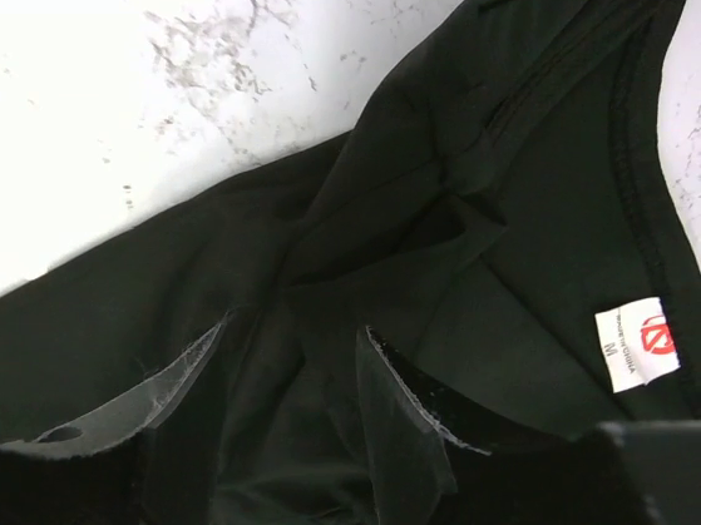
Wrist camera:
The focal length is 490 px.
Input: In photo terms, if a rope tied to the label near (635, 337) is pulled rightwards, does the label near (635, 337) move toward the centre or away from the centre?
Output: Away from the centre
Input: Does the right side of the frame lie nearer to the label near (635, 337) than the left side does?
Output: Yes
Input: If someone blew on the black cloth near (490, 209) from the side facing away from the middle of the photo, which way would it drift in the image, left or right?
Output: Left
